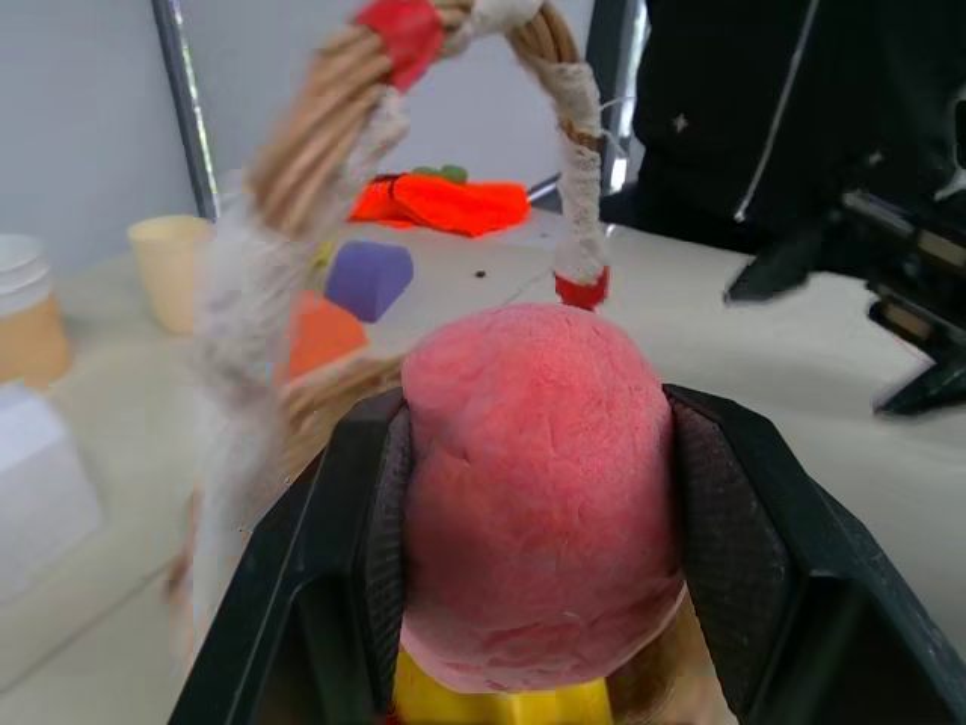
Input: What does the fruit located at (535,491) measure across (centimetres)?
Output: Best guess: 3.7 centimetres.
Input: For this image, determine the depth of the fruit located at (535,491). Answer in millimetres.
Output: Maybe 77 millimetres.
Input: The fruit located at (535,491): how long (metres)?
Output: I make the fruit located at (535,491) about 0.059 metres.
